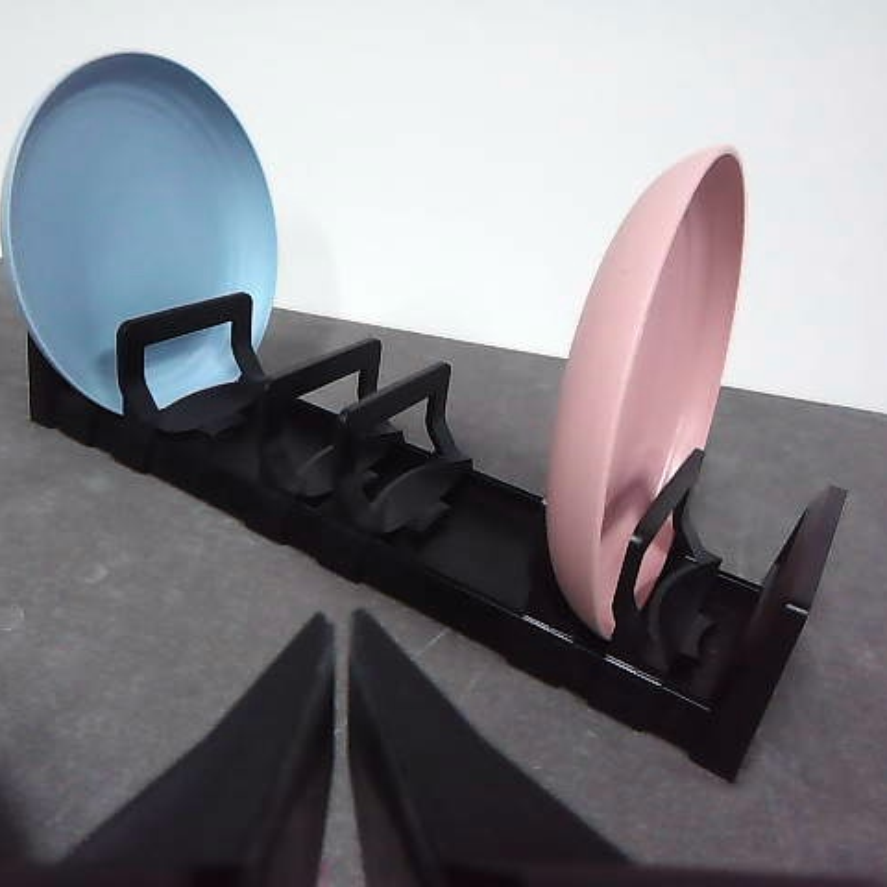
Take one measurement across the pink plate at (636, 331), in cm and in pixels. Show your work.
Physical size ≈ 17.2 cm
Edge pixels: (579, 614), (703, 152)
Size in pixels = √((703 − 579)² + (614 − 152)²) = 478 px
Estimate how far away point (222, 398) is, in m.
0.509
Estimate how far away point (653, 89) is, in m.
0.625
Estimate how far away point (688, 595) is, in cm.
37.9
